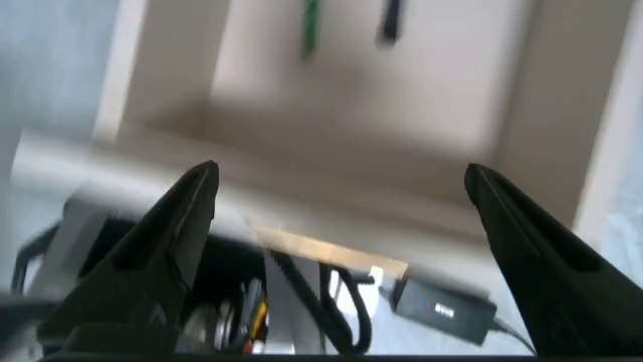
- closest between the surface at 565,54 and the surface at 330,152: surface at 565,54
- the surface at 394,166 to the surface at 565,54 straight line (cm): 18.4
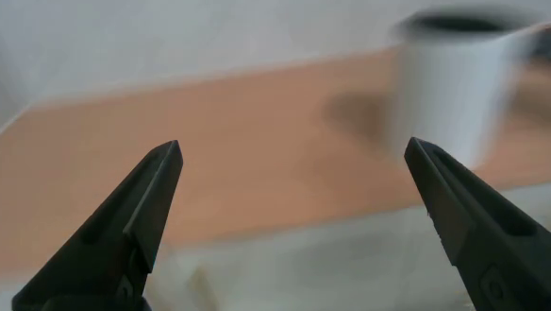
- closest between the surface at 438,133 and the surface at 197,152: surface at 438,133
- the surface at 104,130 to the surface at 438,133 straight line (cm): 66.7
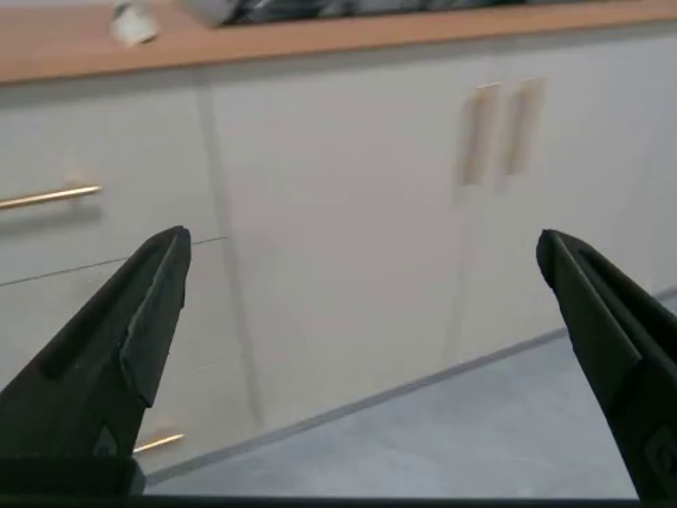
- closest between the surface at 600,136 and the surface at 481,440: surface at 600,136
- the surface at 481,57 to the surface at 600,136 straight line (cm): 35.4
